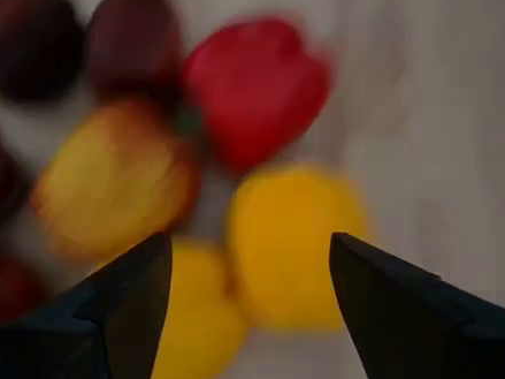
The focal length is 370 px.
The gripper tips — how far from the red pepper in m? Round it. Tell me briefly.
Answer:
The gap is 0.10 metres.
